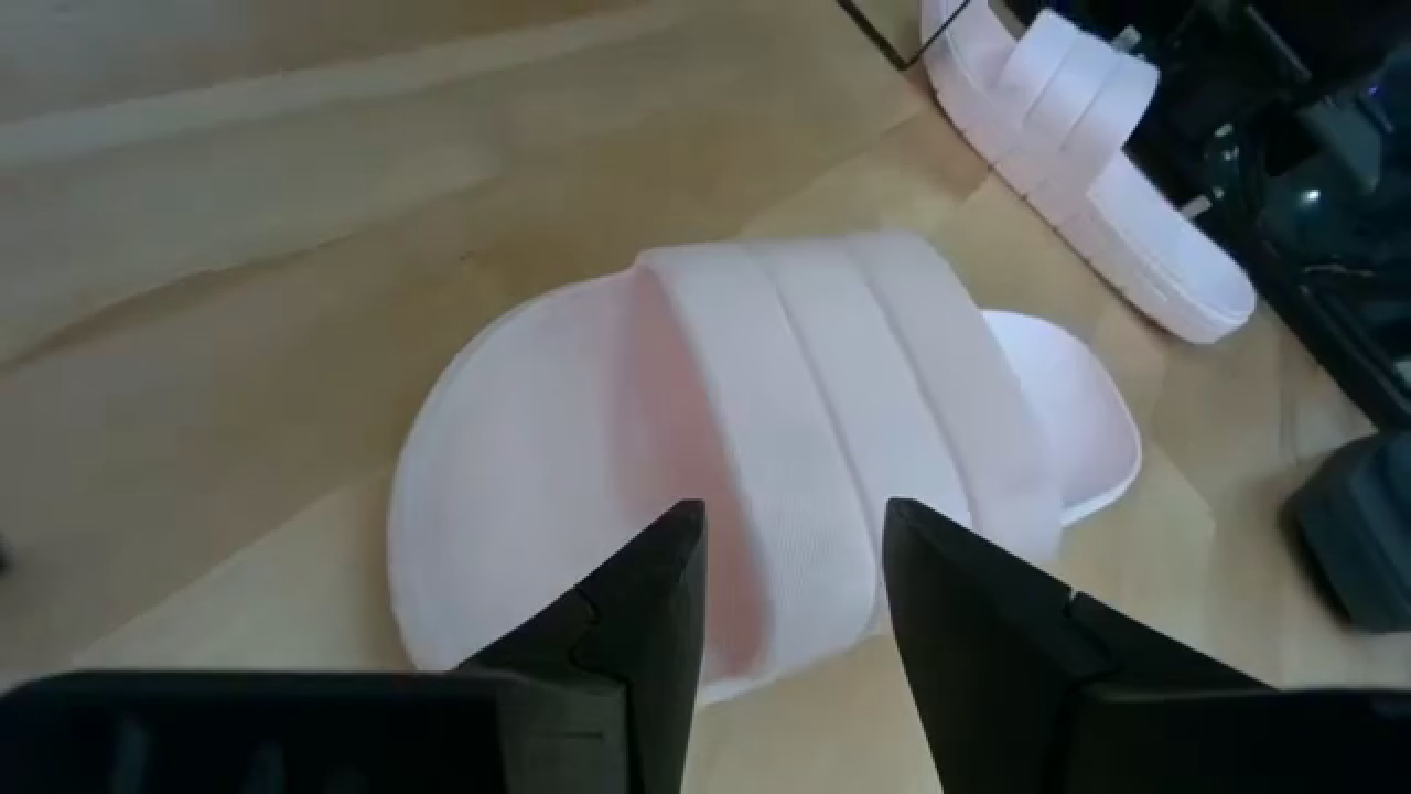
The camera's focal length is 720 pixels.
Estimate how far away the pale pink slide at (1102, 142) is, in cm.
34.5
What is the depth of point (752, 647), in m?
0.124
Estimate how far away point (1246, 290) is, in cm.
39.7
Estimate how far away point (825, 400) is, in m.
0.139
